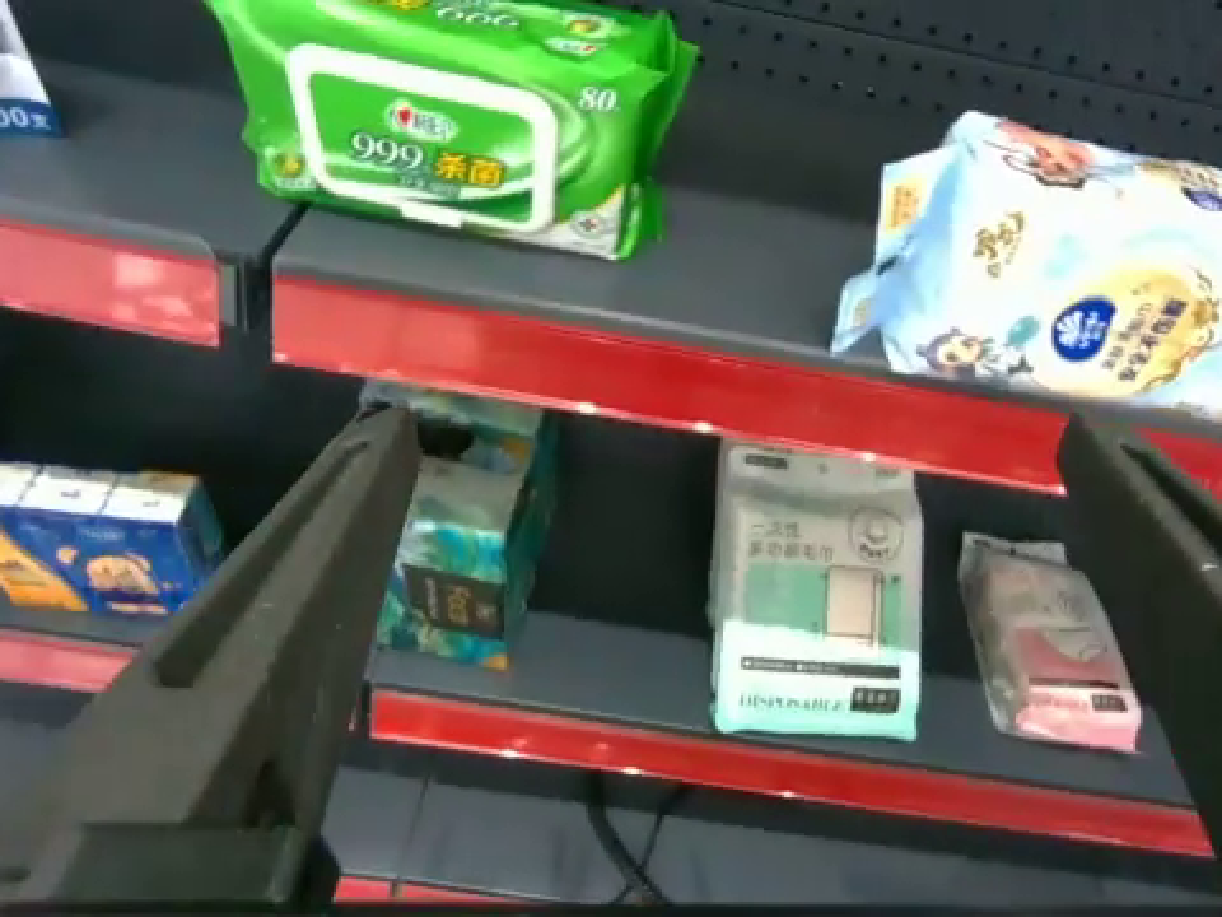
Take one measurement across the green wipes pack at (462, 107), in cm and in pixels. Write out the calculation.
Actual size ≈ 18.4 cm
Edges: (237, 70), (661, 141)
Apparent size = sqrt((661 - 237)^2 + (141 - 70)^2) = 430 px
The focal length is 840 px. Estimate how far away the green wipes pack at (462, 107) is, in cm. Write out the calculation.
Depth = focal length * actual size / apparent size = 840 * 18.4 / 430 = 35.9 cm
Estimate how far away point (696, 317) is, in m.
0.40
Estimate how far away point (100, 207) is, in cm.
36.9
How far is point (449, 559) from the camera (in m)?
0.56
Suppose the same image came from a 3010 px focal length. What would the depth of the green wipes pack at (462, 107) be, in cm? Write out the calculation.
Depth = focal length * actual size / apparent size = 3010 * 18.4 / 430 = 128.8 cm
